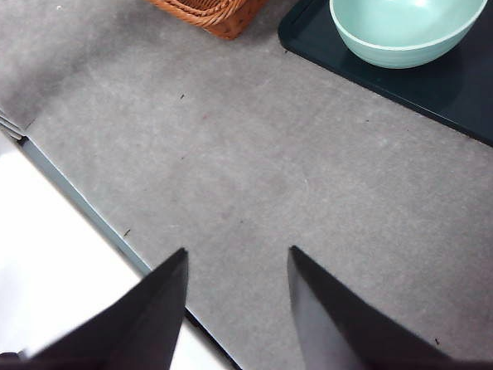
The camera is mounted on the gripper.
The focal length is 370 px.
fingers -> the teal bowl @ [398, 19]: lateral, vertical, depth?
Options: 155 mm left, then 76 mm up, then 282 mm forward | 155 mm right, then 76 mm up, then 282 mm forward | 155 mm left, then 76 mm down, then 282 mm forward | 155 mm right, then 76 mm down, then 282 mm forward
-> 155 mm right, then 76 mm up, then 282 mm forward
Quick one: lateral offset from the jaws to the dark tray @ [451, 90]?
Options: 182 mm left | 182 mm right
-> 182 mm right
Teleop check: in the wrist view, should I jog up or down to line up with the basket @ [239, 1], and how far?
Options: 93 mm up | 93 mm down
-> 93 mm up
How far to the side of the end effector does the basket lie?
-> 3 mm right.
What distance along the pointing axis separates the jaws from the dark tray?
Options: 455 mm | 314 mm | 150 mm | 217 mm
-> 217 mm
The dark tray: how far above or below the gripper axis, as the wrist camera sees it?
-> 20 mm up.
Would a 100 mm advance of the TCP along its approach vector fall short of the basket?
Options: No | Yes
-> Yes
